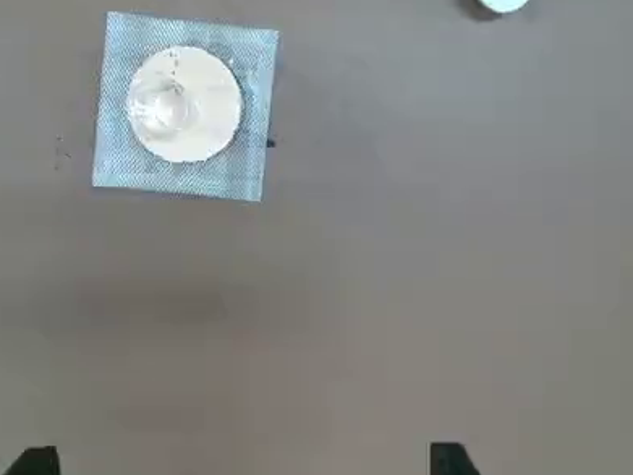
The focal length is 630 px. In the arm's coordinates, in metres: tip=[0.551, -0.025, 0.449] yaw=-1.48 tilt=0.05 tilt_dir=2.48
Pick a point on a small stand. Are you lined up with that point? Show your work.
Small stand: at (182, 104)
Spot straight below the gripper: (293, 215)
Offset right in the picture ≈ -0.077 m
Offset up in the picture ≈ 0.098 m
Picture right, in the arm's axes = (cos(yaw), sin(yaw)) = (cos(-1.48), sin(-1.48)) = (0.091, -0.996)
Picture up, in the arm's axes = (-sin(yaw), cos(yaw)) = (0.996, 0.091)
Move = offset right × picture right + offset up × picture up = -0.077 × (0.091, -0.996) + 0.098 × (0.996, 0.091) = (0.091, 0.086) m
Goal = tip + move = (0.551, -0.025) + (0.091, 0.086) = (0.642, 0.061) m
Distance to move = √(0.091² + 0.086²) = 0.125 m
Lined up (within 0.02 m)? 0.125 ≥ 0.02, so no
